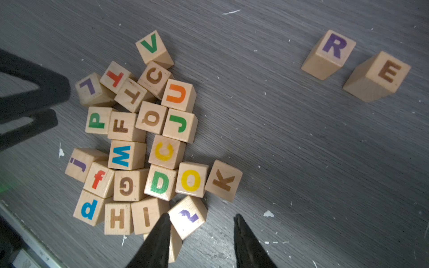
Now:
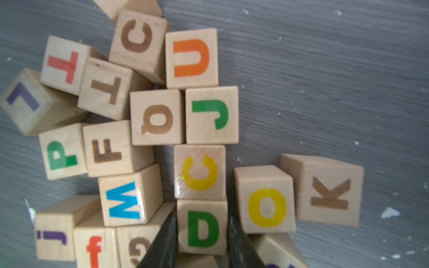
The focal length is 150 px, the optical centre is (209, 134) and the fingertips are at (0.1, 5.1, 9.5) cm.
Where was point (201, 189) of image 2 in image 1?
[162, 160]
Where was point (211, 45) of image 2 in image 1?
[187, 91]
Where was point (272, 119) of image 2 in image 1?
[216, 139]
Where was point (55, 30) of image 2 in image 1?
[113, 53]
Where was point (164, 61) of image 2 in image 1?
[164, 91]
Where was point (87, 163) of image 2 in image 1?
[108, 130]
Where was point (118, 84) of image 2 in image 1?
[138, 95]
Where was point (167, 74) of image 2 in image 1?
[163, 98]
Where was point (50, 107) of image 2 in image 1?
[100, 95]
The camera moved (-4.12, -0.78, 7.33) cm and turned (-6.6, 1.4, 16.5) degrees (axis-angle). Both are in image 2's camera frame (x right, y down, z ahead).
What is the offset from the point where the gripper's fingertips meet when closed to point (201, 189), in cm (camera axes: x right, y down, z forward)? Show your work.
Match in image 1: (162, 160)
Lens distortion: small
With the camera's turn undone = (162, 160) rotated by (6.6, -1.4, -16.5) degrees = (166, 155)
Shift in x = 166 - 201 = -35 px
Pixels from centre = 166 - 209 = -43 px
Depth = (focal length × move right - pixels from centre × move ahead) / shift = (150 × (-4.12) - (-43) × 7.33) / (-35) = (-618 - (-315.19)) / (-35) = -302.81 / (-35) = 8.7 cm
Right of the camera ≈ -0.4 cm
Down from the camera ≈ 3.0 cm
From the fingertips = (right, down, depth) - fingertips = (-0.4, 3.0, 8.7) - (0.1, 5.1, 9.5) = (-0.5, -2.1, -0.8) cm
Between the fingers? no
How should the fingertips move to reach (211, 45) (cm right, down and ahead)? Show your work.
Match in image 1: (187, 91)
Lens distortion: small
With the camera's turn undone = (187, 91) rotated by (6.6, -1.4, -16.5) degrees = (168, 81)
Shift in x = 168 - 211 = -43 px
Pixels from centre = 168 - 209 = -41 px
Depth = (focal length × move right - pixels from centre × move ahead) / shift = (150 × (-4.12) - (-41) × 7.33) / (-43) = (-618 - (-300.53)) / (-43) = -317.47 / (-43) = 7.4 cm
Right of the camera ≈ 0.1 cm
Down from the camera ≈ -4.1 cm
From the fingertips = (right, down, depth) - fingertips = (0.1, -4.1, 7.4) - (0.1, 5.1, 9.5) = (0.0, -9.2, -2.1) cm
Between the fingers? no
